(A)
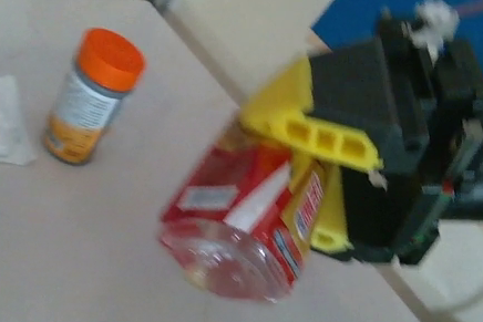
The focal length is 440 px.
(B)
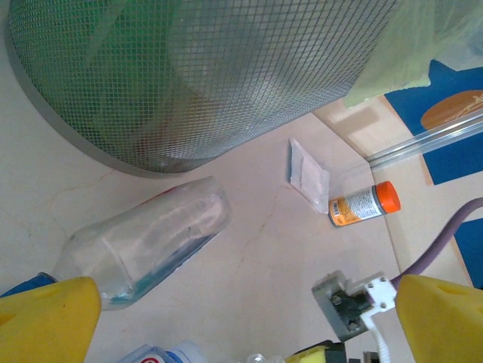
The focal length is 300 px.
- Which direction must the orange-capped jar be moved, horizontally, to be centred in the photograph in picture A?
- Right
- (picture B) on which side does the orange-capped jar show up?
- Right
